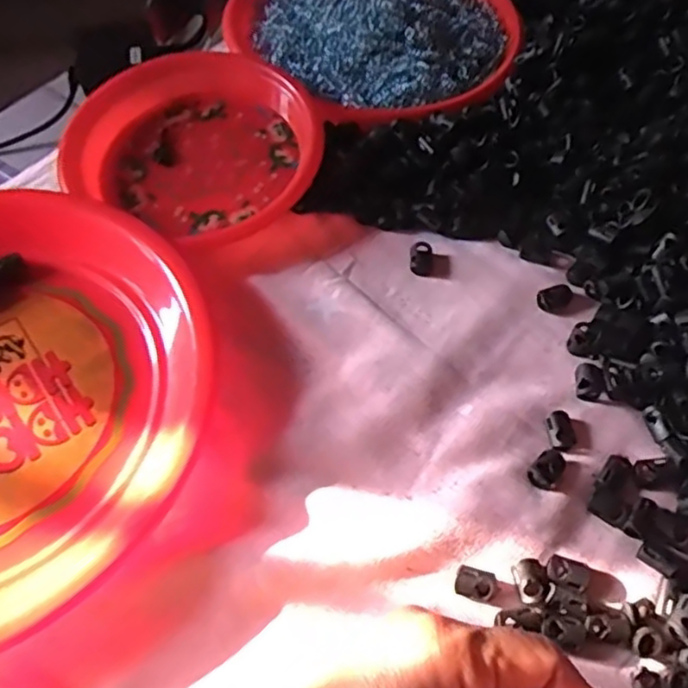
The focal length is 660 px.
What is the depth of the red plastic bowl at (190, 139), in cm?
43.8
